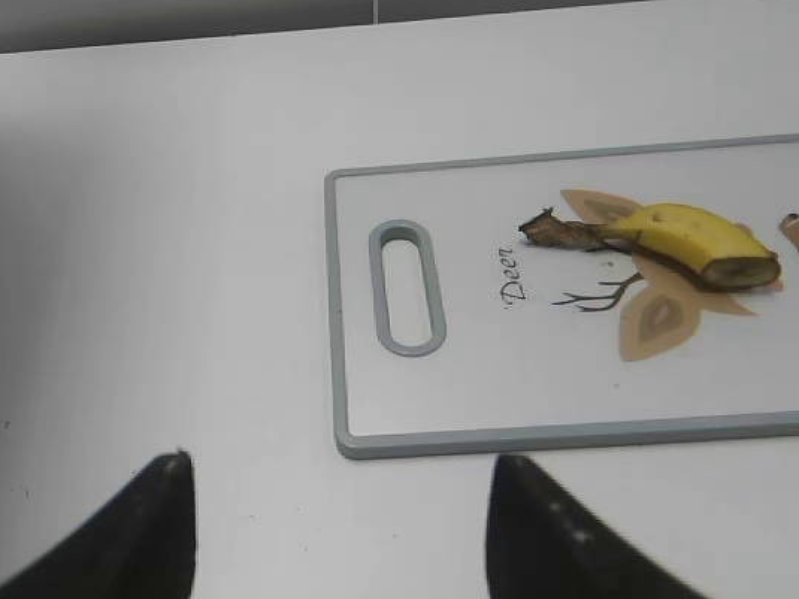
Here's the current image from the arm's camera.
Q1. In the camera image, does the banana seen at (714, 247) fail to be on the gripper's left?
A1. yes

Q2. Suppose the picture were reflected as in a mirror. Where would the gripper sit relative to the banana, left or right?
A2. right

